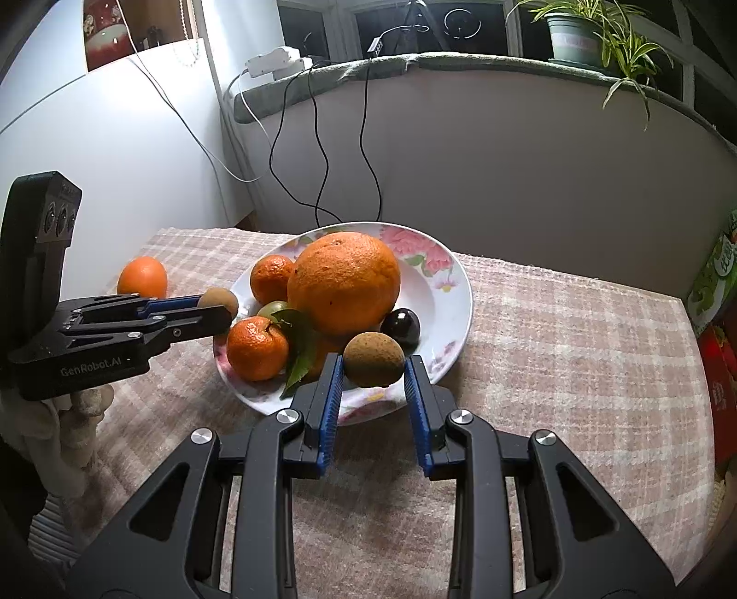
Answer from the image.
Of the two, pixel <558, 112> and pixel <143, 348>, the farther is pixel <558, 112>.
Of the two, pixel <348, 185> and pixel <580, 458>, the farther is pixel <348, 185>.
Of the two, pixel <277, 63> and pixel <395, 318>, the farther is pixel <277, 63>.
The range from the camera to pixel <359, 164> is 516 mm.
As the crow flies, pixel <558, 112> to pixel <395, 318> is 439 mm.
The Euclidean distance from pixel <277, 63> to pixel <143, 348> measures 609 mm.
